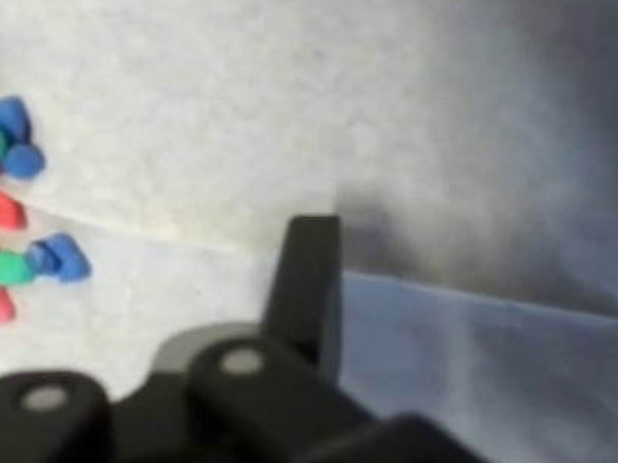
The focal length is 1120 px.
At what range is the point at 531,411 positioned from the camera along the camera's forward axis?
0.602ft

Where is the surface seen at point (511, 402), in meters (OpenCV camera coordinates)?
(0.033, 0.028, 0.184)

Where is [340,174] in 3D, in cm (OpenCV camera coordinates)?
(0.5, -0.9, 17.2)

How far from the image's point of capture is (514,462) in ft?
0.621

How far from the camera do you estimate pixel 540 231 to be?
6.59 inches

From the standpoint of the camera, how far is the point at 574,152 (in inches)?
6.28

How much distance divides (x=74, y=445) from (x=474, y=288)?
0.084 m

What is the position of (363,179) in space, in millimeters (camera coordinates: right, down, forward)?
(8, -8, 172)

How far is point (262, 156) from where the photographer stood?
0.175 meters

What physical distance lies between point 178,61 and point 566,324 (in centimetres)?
7.2

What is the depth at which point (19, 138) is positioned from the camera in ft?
0.605

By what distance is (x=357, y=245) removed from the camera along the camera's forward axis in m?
0.178

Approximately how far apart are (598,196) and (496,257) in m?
0.019

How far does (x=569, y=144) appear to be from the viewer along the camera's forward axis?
159 millimetres

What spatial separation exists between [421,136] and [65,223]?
6.4cm

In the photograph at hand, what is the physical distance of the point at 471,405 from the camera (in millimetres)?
186
